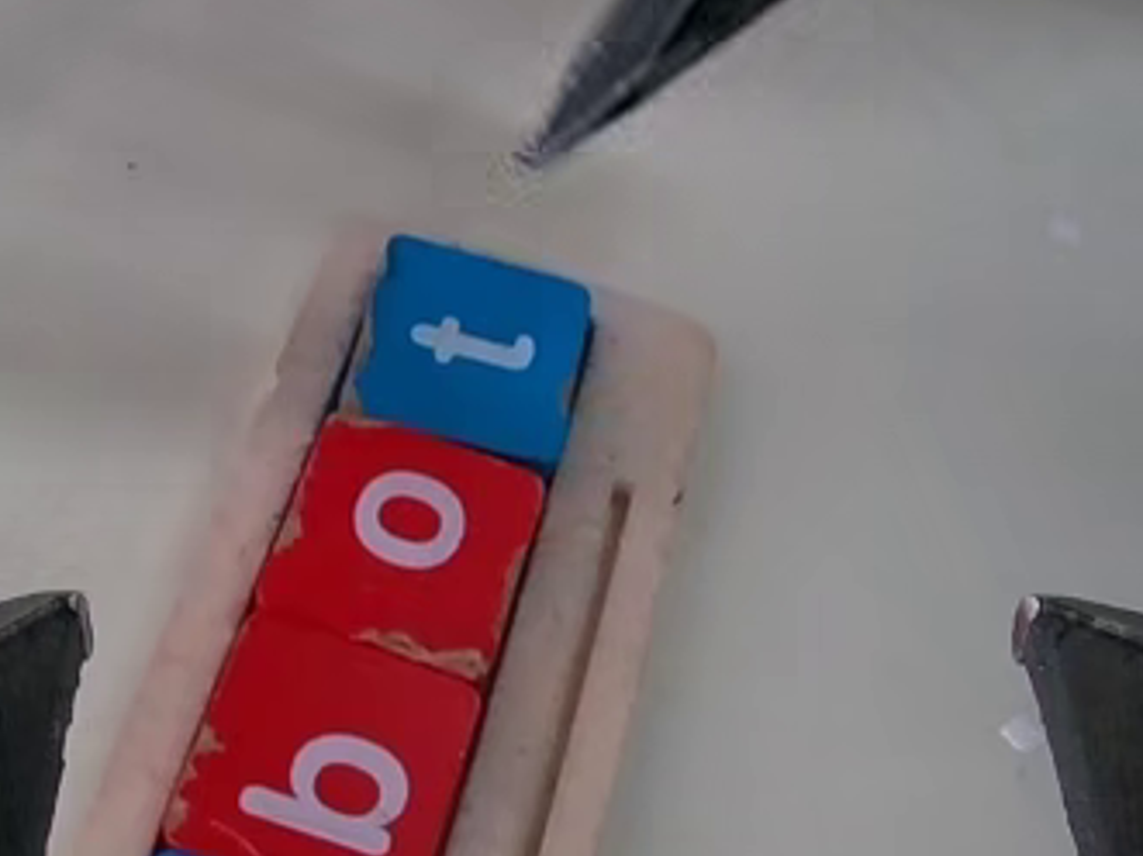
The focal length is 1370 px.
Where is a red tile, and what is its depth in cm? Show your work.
Pixel: (319, 781)
Edges: (204, 724), (453, 807)
Size in the image = √((453 − 204)² + (807 − 724)²) = 262 px
Real size ≈ 3.2 cm
Distance = focal length × real size ÷ size in the image = 1370 × 3.2 ÷ 262 = 16.7 cm
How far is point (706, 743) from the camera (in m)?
0.184
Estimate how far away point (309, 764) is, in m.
0.167
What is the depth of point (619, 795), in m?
0.179
